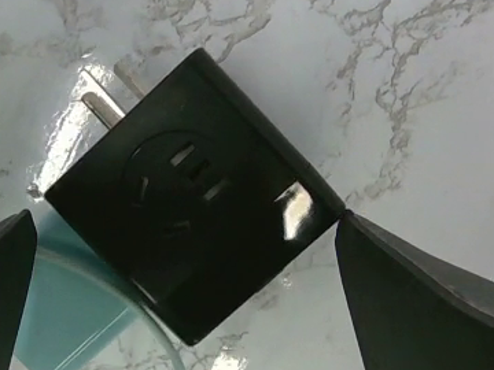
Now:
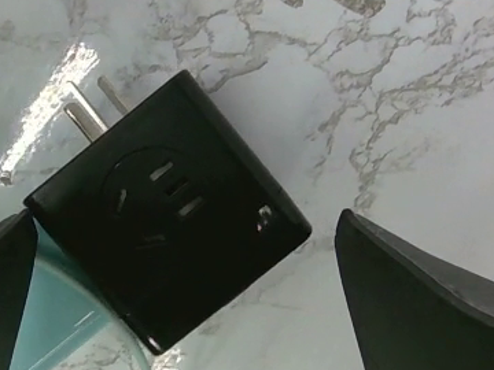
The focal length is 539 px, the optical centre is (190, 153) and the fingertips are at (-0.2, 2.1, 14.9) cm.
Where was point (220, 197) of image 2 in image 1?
[244, 177]
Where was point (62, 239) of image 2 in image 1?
[86, 235]
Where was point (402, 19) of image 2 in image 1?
out of view
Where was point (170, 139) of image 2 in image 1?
[188, 120]
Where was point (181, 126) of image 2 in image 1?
[199, 106]
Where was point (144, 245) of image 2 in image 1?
[170, 234]
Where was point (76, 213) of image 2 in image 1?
[97, 206]
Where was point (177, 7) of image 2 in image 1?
out of view
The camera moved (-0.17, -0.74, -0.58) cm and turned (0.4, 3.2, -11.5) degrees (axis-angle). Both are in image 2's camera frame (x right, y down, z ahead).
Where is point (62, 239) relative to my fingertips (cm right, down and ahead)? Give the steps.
Match in image 1: (86, 235)
Lens distortion: small
Without the rotation = (86, 235) rotated by (-0.4, -3.2, 11.5) degrees = (40, 214)
Disparity in y = 214 - 239 = -25 px
Pixels from centre = 214 - 153 = 61 px
Depth = (focal length * move down - pixels from centre * move ahead) / disparity = (539 * (-0.74) - 61 * (-0.58)) / (-25) = (-398.86 - (-35.38)) / (-25) = -363.48 / (-25) = 14.5 cm
Right of the camera = (x - centre x) * depth / focal length = (62 - 190) * 14.5 / 539 = -3.4 cm
Down from the camera = (y - centre y) * depth / focal length = (239 - 153) * 14.5 / 539 = 2.3 cm
From the fingertips = (right, down, depth) - fingertips = (-3.4, 2.3, 14.5) - (-0.2, 2.1, 14.9) = (-3.2, 0.2, -0.4) cm
Between the fingers? maybe
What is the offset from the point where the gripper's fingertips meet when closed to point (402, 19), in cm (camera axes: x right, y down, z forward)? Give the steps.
Match in image 1: out of view, so can't triangulate
Estimated depth: about 20.2 cm
Right of the camera = (x - centre x) * depth / focal length = (402 - 190) * 20.2 / 539 = 7.9 cm
Down from the camera = (y - centre y) * depth / focal length = (19 - 153) * 20.2 / 539 = -5.0 cm
From the fingertips = (right, down, depth) - fingertips = (7.9, -5.0, 20.2) - (-0.2, 2.1, 14.9) = (8.1, -7.1, 5.3) cm
Between the fingers? no
